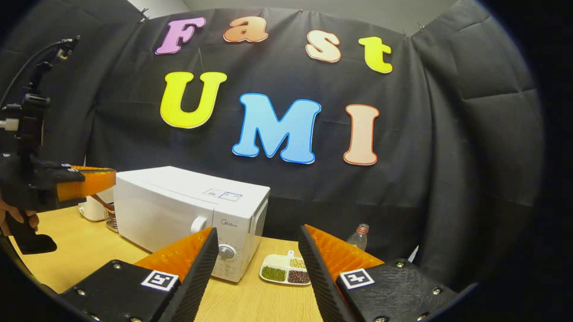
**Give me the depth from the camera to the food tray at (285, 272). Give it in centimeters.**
45.8 centimeters.

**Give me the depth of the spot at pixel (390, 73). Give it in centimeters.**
78.3 centimeters.

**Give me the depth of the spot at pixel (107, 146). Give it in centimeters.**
67.2 centimeters.

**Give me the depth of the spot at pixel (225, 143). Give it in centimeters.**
77.7 centimeters.

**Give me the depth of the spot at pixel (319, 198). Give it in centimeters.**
78.5 centimeters.

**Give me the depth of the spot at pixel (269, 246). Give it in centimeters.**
62.6 centimeters.

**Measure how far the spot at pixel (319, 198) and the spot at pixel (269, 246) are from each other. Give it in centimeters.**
30.3 centimeters.

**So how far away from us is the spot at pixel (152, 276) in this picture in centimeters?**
5.8 centimeters.

